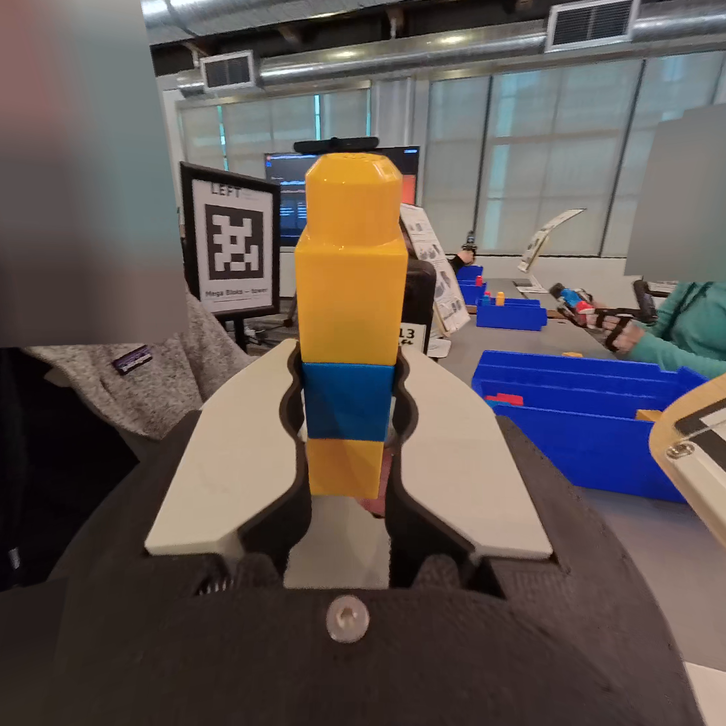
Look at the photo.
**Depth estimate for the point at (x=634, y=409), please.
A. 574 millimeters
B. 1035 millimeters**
A

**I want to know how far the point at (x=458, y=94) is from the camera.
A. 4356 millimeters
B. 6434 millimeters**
A

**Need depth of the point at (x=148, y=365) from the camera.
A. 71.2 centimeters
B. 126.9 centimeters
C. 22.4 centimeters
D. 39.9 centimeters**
D

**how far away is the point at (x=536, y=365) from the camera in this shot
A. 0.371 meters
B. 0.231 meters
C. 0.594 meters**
C

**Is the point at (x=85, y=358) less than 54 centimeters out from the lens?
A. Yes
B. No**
A

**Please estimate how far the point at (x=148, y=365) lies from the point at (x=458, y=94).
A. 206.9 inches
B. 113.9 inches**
A

